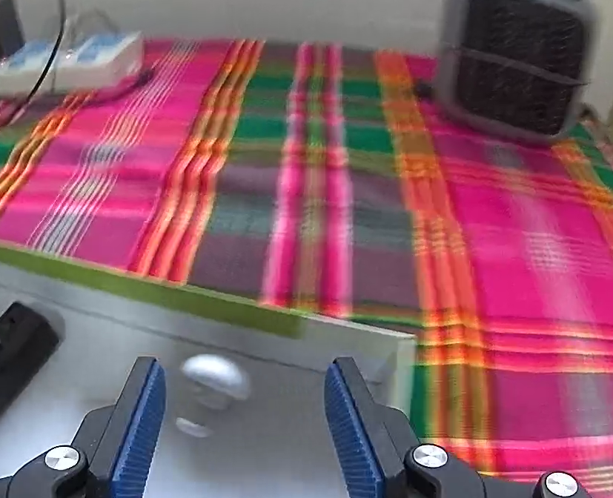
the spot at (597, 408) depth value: 17.4 centimetres
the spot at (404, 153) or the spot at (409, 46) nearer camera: the spot at (404, 153)
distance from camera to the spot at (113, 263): 21.5 centimetres
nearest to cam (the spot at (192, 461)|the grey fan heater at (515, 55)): the spot at (192, 461)
